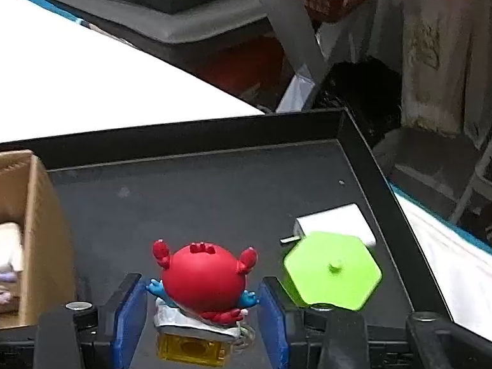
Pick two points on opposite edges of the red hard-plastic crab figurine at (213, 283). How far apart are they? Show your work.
Actual span ≈ 2.3 cm
Edge pixels: (160, 278), (246, 287)
Span in pixels = √((246 − 160)² + (287 − 278)²) = 86 px
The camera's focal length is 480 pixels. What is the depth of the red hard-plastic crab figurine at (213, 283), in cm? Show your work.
Distance = focal length × actual span / span in pixels = 480 × 2.3 / 86 = 12.8 cm
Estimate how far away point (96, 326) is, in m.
0.10
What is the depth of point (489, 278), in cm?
29.0
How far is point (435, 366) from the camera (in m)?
0.07
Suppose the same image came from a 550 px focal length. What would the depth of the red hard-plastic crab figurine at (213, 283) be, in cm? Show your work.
Distance = focal length × actual span / span in pixels = 550 × 2.3 / 86 = 14.7 cm
